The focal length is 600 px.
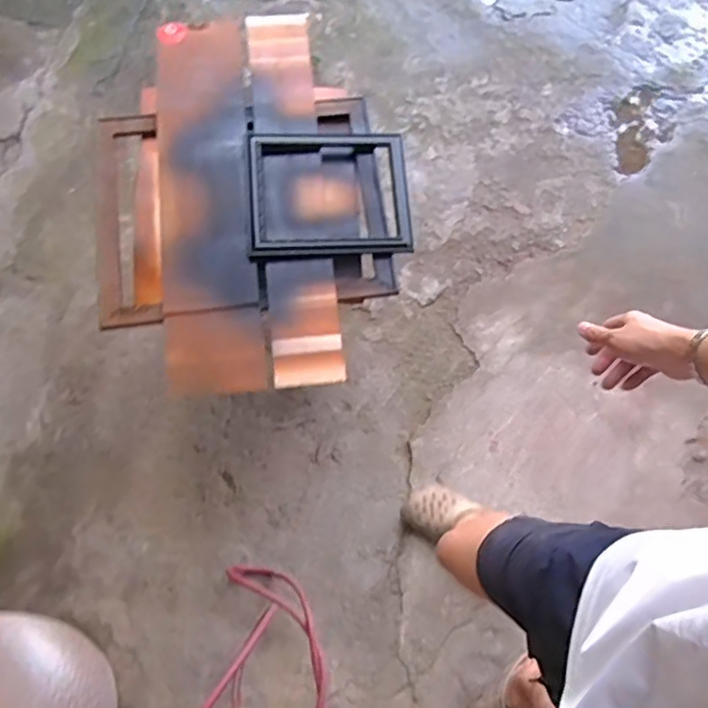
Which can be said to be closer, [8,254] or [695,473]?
[695,473]

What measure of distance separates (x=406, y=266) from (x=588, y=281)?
1.579 ft

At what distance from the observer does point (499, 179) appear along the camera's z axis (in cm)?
166.1

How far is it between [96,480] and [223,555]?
1.128 feet

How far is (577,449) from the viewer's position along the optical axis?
138.3 centimetres

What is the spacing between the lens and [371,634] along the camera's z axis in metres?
1.254

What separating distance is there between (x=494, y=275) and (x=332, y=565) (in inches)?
32.68

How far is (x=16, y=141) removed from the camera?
1679mm

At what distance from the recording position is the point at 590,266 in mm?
1585

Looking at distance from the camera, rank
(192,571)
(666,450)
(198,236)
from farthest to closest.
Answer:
(666,450)
(192,571)
(198,236)

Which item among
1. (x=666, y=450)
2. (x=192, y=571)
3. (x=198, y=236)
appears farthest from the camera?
(x=666, y=450)

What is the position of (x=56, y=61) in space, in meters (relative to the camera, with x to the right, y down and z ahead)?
(-0.885, -0.871, 1.779)

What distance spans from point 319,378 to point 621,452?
0.841 meters

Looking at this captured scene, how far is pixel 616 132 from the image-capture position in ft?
5.665

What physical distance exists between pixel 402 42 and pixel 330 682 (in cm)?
173.6

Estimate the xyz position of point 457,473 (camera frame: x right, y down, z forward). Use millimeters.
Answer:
(237, 274, 1368)

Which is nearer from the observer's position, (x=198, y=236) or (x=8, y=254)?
(x=198, y=236)

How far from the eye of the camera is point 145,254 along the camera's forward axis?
1007 mm

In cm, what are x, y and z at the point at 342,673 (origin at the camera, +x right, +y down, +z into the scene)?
(-2.4, 65.3, 122.1)

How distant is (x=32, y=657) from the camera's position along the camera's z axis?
84.3 centimetres

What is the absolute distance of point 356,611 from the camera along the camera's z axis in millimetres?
1267

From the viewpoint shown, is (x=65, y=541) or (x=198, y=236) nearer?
(x=198, y=236)

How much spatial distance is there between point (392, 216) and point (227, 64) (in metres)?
0.440
